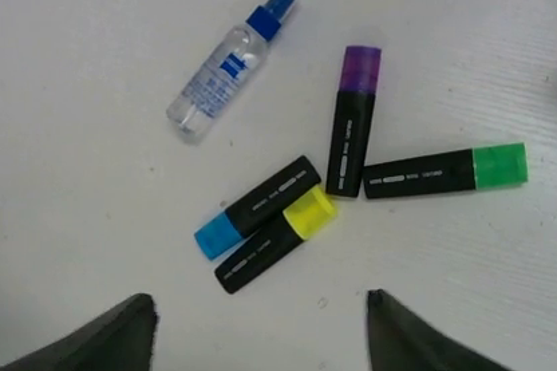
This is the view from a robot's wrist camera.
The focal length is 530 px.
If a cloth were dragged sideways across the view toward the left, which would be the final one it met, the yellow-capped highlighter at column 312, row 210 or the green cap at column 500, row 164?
the yellow-capped highlighter
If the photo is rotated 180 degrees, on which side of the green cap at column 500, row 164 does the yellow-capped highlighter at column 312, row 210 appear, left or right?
right
